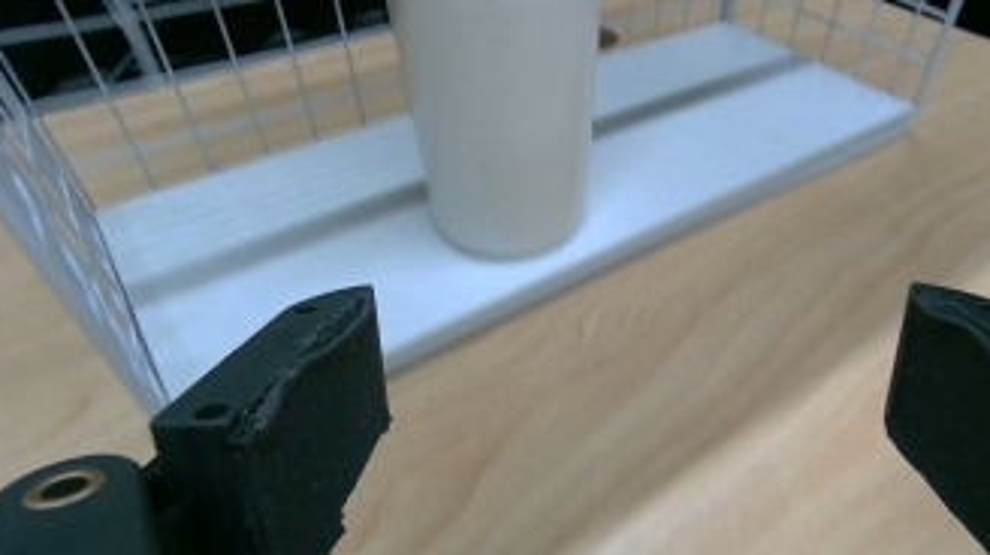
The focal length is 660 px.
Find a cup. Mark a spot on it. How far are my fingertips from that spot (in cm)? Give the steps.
Where the fingertips would meet: at (623, 309), depth ~ 10.8 cm
Cup: at (502, 113), depth ~ 22.3 cm
Forward = object depth - fingertip depth = 22.3 - 10.8 = 11.5 cm
Right of the fingertips ~ -3.6 cm
Down from the fingertips ~ -7.2 cm
Distance = sqrt(forward**2 + right**2 + down**2) = sqrt(11.5**2 + (-3.6)**2 + (-7.2)**2) = 14.0 cm
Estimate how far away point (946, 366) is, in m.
0.090
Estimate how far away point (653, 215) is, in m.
0.304
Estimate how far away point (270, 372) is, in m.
0.075
